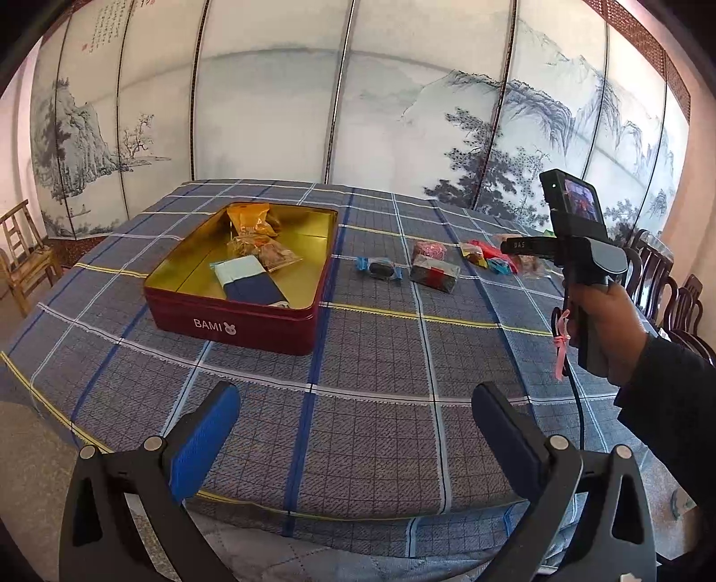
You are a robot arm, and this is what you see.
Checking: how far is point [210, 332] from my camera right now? 226 mm.
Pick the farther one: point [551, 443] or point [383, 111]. Point [383, 111].
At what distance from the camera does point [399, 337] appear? 275 mm.
